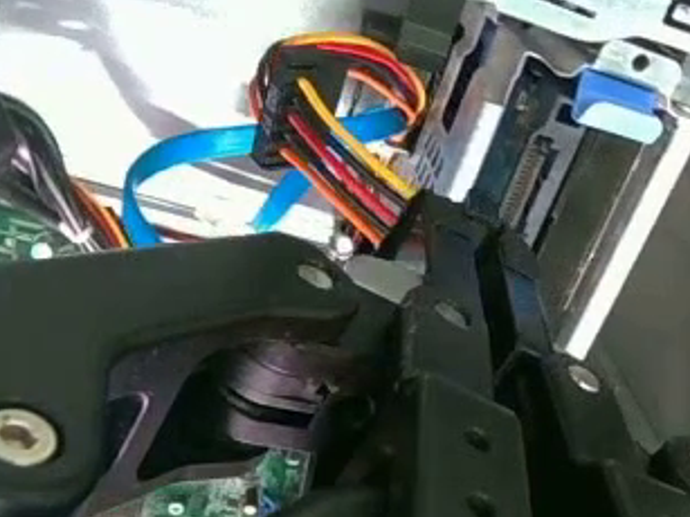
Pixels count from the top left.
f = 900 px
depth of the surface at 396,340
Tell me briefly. I'd estimate 11.3 centimeters.
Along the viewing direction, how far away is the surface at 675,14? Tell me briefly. Depth: 15.6 centimeters.
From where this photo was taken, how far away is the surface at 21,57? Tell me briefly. Maybe 32.2 centimeters.
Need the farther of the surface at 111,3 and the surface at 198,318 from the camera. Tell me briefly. the surface at 111,3
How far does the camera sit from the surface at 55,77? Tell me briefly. 32.6 centimeters or so.
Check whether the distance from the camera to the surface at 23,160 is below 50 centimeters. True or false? true
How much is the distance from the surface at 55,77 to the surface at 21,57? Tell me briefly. Roughly 1.3 centimeters in a straight line.
